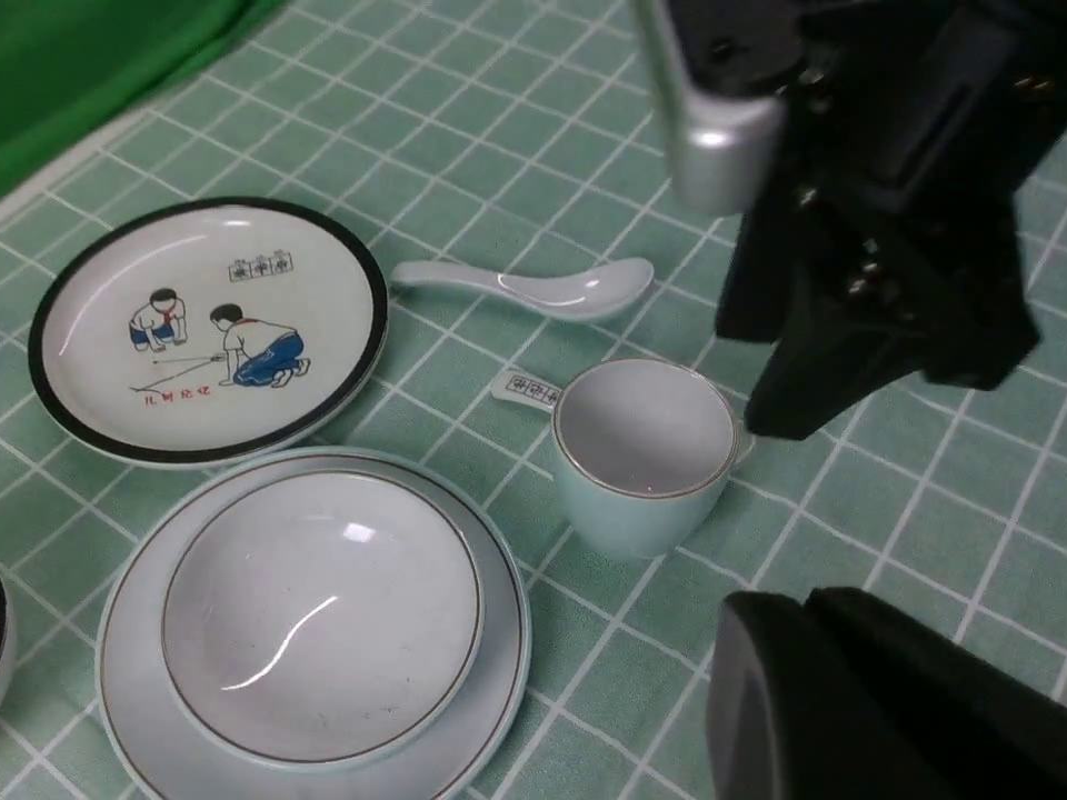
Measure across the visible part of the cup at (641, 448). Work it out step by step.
Real size ~ 8.0 cm
Opposite edges: (592, 366), (691, 531)
Apparent size = sqrt((691 - 592)**2 + (531 - 366)**2) = 192 px
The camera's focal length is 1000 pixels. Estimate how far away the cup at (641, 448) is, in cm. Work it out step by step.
Depth = focal length * real size / apparent size = 1000 * 8.0 / 192 = 41.7 cm
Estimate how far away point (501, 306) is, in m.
0.556
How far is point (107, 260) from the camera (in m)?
0.569
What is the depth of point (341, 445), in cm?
50.5
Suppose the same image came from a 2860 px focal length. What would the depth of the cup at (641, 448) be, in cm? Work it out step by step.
Depth = focal length * real size / apparent size = 2860 * 8.0 / 192 = 119.2 cm
